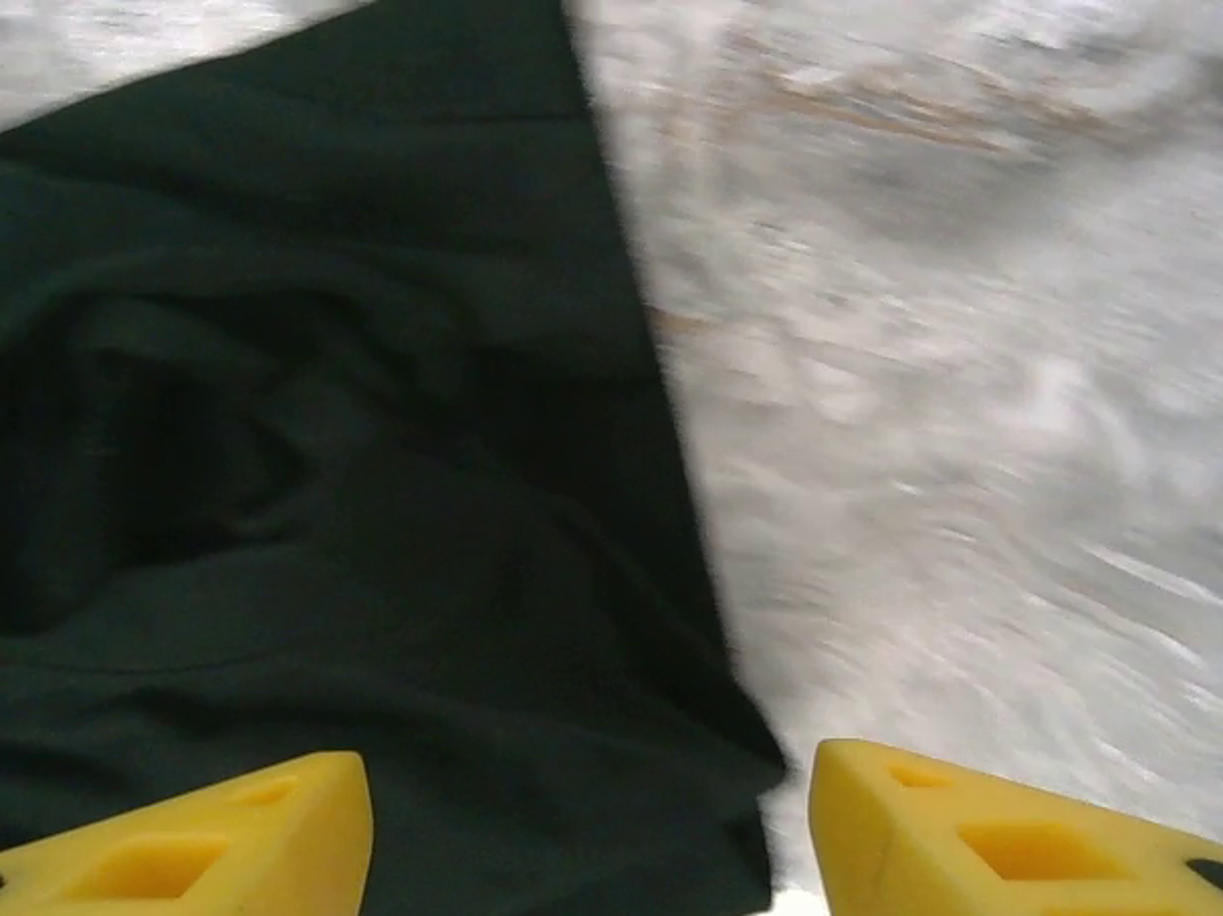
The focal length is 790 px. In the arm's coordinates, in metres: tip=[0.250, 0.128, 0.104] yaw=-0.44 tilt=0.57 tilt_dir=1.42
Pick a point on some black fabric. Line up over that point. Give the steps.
Black fabric: pixel (305, 452)
Where the gripper would land: (654, 678)
Error right in the picture ≈ -0.076 m
Error up in the picture ≈ 0.051 m
Picture right, in the arm's axes = (cos(yaw), sin(yaw)) = (cos(-0.44), sin(-0.44)) = (0.905, -0.426)
Picture up, in the arm's axes = (-sin(yaw), cos(yaw)) = (0.426, 0.905)
Move = error right × picture right + error up × picture up = -0.076 × (0.905, -0.426) + 0.051 × (0.426, 0.905) = (-0.047, 0.079) m
Goal = tip + move = (0.250, 0.128) + (-0.047, 0.079) = (0.203, 0.207) m
Length of the move = √((-0.047)² + 0.079²) = 0.092 m
Lined up already (within 0.02 m)? 0.092 ≥ 0.02, so no
